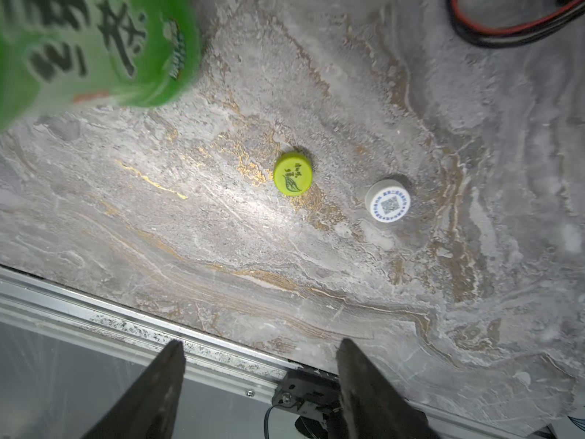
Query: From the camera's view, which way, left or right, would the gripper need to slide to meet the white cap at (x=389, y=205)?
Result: Right.
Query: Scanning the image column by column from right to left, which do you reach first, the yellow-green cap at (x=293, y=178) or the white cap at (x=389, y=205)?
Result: The white cap.
